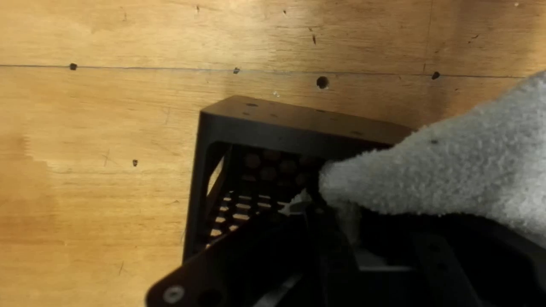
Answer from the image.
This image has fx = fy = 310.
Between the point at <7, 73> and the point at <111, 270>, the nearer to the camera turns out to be the point at <7, 73>.
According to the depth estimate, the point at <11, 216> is 269 mm from the camera.
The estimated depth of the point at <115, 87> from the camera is 247 mm.
